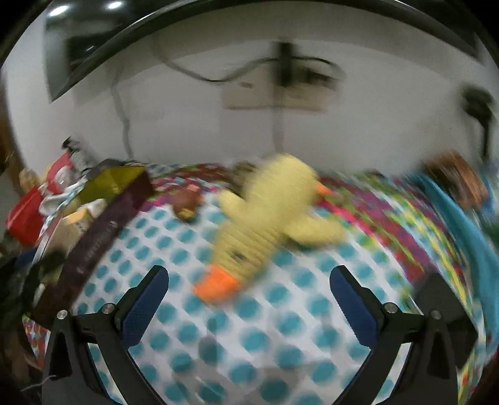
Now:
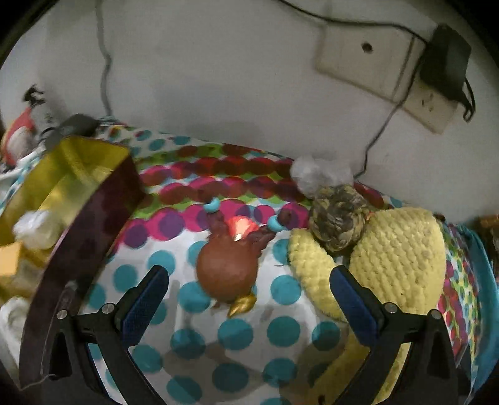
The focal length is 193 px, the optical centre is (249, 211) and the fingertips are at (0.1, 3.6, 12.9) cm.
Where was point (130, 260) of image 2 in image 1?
[145, 216]
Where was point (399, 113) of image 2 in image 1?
[286, 110]
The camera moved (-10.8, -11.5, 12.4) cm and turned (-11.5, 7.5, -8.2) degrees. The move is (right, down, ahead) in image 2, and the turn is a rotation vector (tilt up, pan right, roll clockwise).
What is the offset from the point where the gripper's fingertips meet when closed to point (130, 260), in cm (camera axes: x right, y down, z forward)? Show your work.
Same point in image 1: (145, 216)
Lens distortion: too large to triangulate
Estimated depth: about 13.4 cm
Right of the camera: about -9.9 cm
Down from the camera: about 4.0 cm
Offset = (right, down, depth) - fingertips = (-9.9, 4.0, 13.4) - (0.1, 3.6, 12.9) = (-10.0, 0.4, 0.5) cm
Between the fingers? no
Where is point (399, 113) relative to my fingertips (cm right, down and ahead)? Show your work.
Same point in image 1: (286, 110)
Lens distortion: too large to triangulate
Estimated depth: about 13.7 cm
Right of the camera: about 16.1 cm
Down from the camera: about -10.5 cm
Offset = (right, down, depth) - fingertips = (16.1, -10.5, 13.7) - (0.1, 3.6, 12.9) = (16.0, -14.1, 0.8) cm
Between the fingers? no
